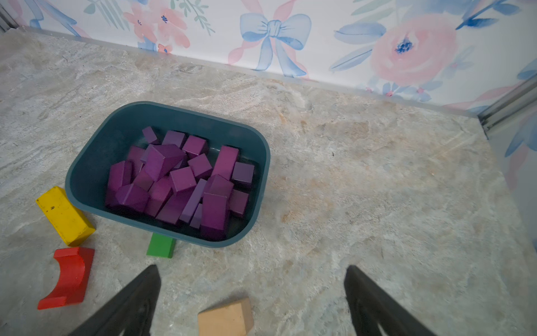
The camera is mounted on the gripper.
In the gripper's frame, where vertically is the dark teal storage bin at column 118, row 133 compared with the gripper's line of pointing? Up by 4 mm
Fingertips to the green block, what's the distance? Approx. 205 mm
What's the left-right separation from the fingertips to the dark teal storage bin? Left by 209 mm
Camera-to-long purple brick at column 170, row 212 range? Approx. 263 mm
